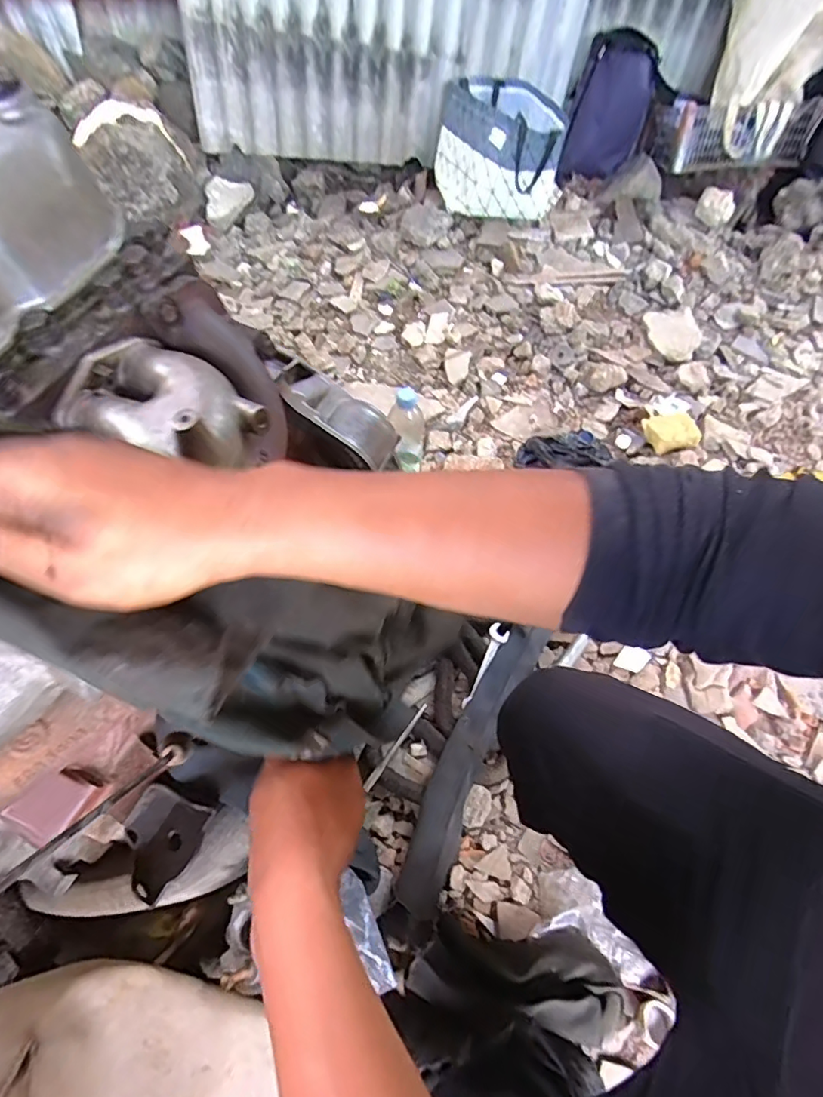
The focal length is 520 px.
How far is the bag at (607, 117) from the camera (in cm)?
145.5
